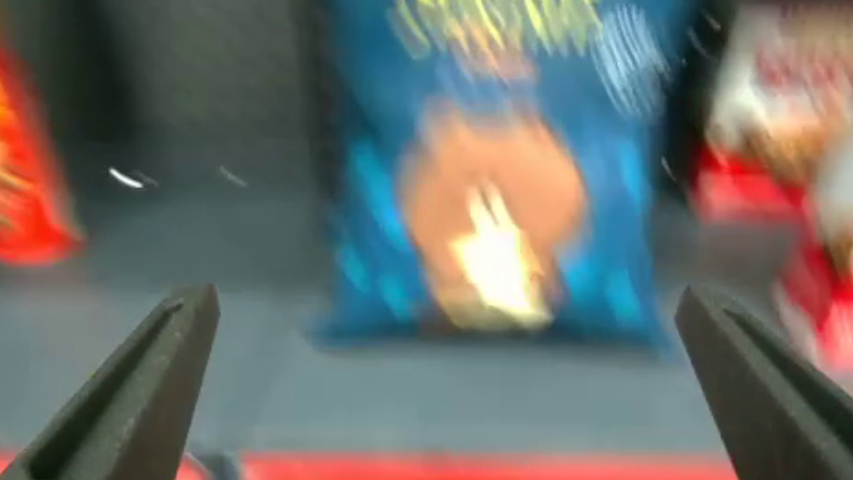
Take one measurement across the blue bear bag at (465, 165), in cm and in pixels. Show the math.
Real span ~ 15.6 cm
Edges: (346, 165), (655, 165)
Span in pixels = 655 - 346 = 309 px
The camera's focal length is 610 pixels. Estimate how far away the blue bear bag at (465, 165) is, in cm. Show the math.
Distance = focal length * real span / span in pixels = 610 * 15.6 / 309 = 30.8 cm
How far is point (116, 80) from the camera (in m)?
0.47
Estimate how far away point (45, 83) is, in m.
0.47
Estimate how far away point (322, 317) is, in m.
0.37
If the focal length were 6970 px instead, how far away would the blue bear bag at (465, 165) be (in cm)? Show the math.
Distance = focal length * real span / span in pixels = 6970 * 15.6 / 309 = 351.9 cm
